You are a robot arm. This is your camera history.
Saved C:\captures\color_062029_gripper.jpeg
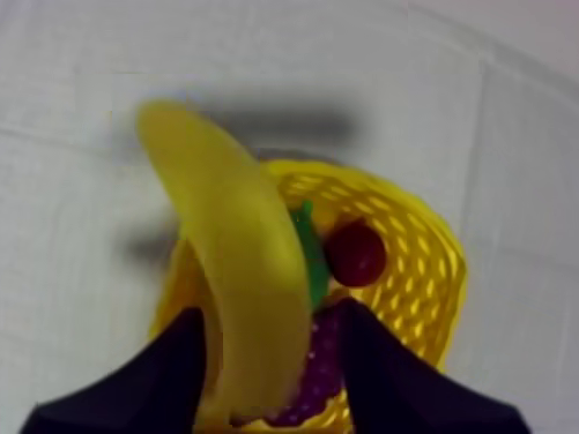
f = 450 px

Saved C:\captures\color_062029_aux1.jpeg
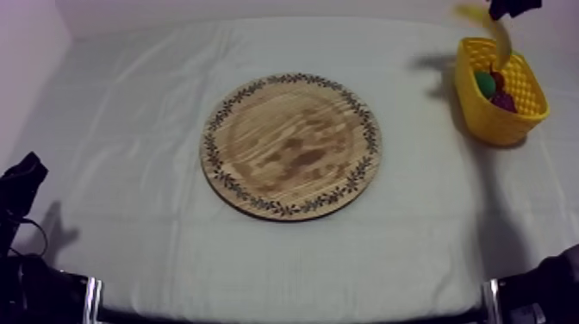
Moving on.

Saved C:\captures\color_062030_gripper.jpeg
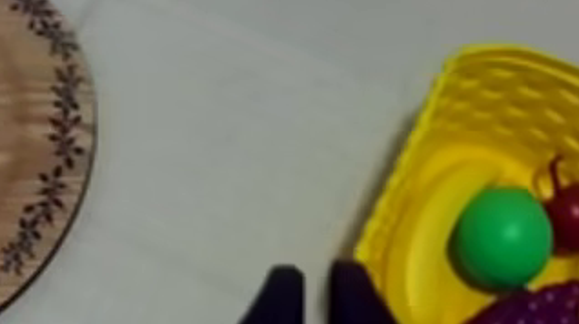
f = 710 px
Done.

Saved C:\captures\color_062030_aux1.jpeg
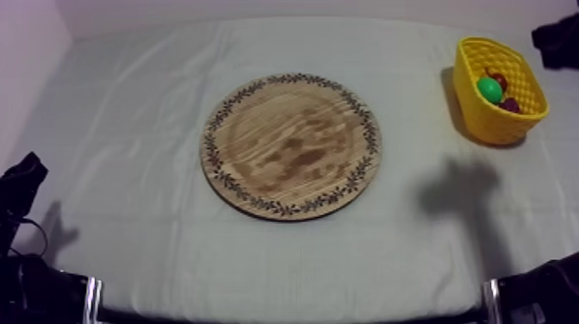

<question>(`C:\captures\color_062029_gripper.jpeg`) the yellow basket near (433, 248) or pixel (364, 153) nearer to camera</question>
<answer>the yellow basket near (433, 248)</answer>
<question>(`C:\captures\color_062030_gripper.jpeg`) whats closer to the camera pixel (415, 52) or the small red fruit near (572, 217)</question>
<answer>the small red fruit near (572, 217)</answer>
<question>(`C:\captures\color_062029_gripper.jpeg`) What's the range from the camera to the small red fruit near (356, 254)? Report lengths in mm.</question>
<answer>317 mm</answer>
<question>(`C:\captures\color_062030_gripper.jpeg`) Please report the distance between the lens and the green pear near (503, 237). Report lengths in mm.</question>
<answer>409 mm</answer>
